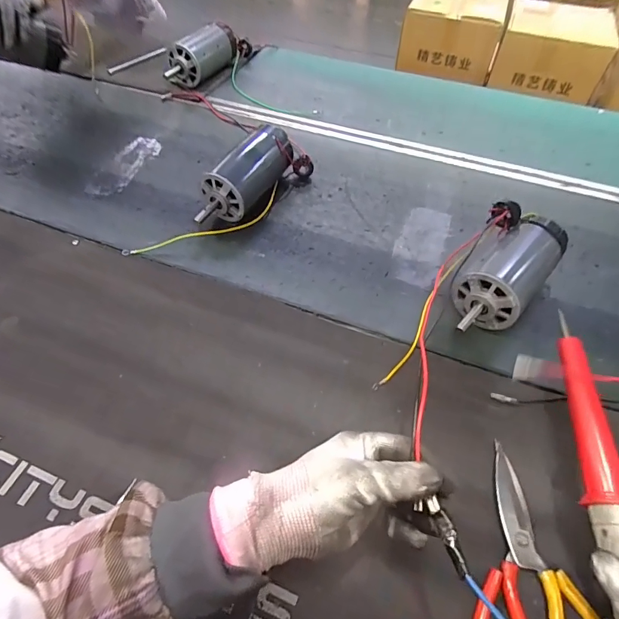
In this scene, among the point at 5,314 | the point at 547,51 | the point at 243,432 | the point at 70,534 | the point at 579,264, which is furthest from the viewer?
the point at 547,51

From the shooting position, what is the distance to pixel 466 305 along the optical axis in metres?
0.48

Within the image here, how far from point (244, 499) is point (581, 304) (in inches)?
20.09

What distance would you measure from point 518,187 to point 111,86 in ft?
2.73

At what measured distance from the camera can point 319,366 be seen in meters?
0.46

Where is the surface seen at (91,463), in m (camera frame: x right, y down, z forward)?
(-0.214, 0.151, 0.390)

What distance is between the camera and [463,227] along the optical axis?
0.62m

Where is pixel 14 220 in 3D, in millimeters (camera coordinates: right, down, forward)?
(-431, -130, 582)

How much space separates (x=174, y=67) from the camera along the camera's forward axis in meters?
0.81

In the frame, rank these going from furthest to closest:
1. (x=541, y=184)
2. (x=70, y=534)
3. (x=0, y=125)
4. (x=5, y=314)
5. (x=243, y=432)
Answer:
(x=0, y=125), (x=541, y=184), (x=5, y=314), (x=243, y=432), (x=70, y=534)

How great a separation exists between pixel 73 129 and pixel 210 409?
2.269ft

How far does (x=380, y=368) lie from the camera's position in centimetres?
45.8

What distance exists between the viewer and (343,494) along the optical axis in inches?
9.93

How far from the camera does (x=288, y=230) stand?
2.005ft

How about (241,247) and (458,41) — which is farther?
(458,41)

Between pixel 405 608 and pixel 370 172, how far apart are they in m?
0.61

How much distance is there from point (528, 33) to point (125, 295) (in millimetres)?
1191

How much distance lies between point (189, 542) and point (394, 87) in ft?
3.02

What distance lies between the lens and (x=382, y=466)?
0.27m

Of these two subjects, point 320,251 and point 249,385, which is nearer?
point 249,385

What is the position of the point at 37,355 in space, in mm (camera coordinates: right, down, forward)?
(-308, 53, 452)

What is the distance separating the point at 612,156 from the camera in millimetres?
703
